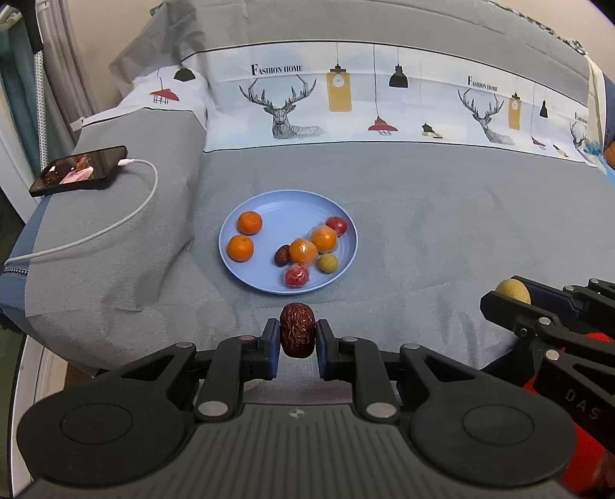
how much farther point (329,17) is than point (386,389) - 44.3cm.
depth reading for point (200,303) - 32.3cm.
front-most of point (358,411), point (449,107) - Point (358,411).
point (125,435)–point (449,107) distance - 89.9cm.
